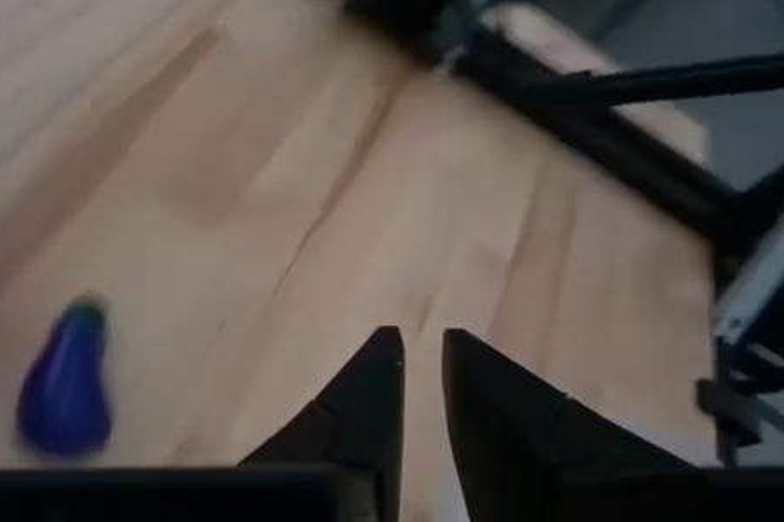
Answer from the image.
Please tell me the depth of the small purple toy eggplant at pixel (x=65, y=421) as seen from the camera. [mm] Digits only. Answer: 227
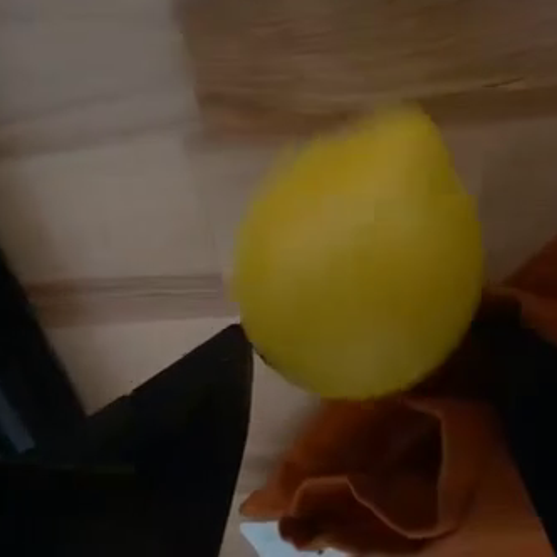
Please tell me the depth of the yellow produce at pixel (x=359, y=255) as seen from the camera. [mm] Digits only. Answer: 90
